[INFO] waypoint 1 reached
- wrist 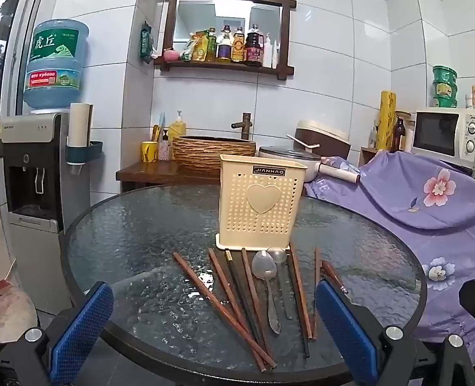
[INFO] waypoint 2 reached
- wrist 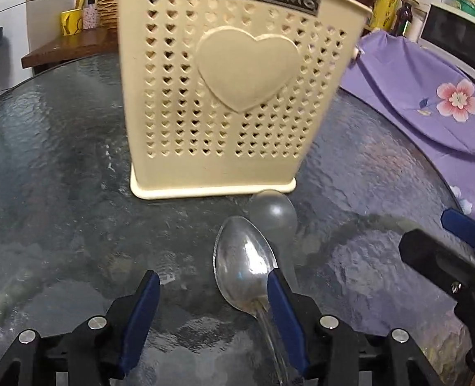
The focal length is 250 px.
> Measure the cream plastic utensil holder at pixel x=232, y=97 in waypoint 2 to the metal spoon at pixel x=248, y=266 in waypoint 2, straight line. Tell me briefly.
Around 0.093 meters.
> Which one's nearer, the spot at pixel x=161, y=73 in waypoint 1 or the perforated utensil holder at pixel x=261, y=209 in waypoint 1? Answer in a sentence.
It looks like the perforated utensil holder at pixel x=261, y=209 in waypoint 1 is nearer.
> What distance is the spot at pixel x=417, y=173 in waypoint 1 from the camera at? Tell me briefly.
Estimated at 0.908 meters.
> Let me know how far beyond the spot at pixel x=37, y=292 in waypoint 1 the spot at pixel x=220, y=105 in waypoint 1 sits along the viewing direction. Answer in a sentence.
The spot at pixel x=220, y=105 in waypoint 1 is farther by 0.497 meters.
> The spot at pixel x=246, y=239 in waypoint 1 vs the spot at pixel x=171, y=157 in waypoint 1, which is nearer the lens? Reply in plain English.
The spot at pixel x=246, y=239 in waypoint 1, by the look of it.
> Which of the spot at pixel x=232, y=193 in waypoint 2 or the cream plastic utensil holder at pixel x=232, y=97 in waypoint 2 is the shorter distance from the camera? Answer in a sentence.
The closer one is the cream plastic utensil holder at pixel x=232, y=97 in waypoint 2.
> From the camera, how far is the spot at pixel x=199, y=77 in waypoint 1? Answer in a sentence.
Its depth is about 1.327 meters.
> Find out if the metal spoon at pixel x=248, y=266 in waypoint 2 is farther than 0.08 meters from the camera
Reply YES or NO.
YES
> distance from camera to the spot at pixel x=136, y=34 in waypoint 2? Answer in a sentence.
The spot at pixel x=136, y=34 in waypoint 2 sits about 0.094 meters away.
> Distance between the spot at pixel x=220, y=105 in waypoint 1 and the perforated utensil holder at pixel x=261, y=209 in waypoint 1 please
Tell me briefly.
Roughly 1.098 meters.
